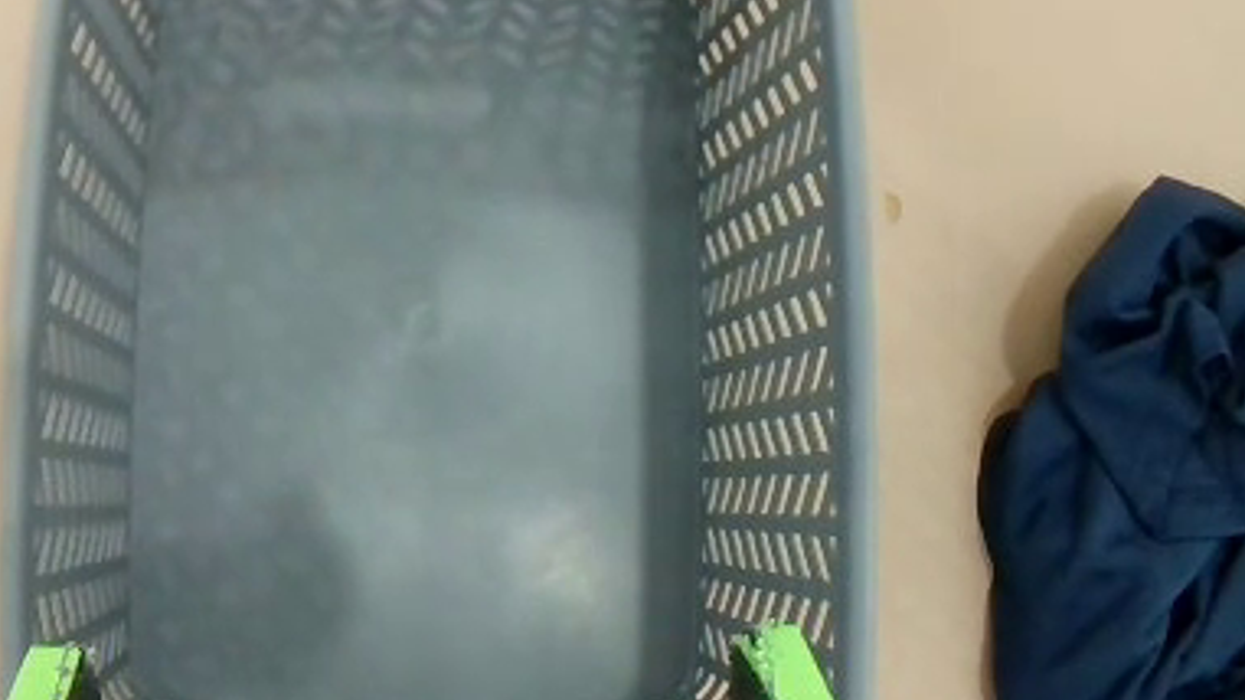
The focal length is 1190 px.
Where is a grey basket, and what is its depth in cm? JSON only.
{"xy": [439, 390], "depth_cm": 41.5}
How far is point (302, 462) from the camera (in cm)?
40.6
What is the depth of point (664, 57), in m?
0.440
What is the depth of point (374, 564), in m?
0.405
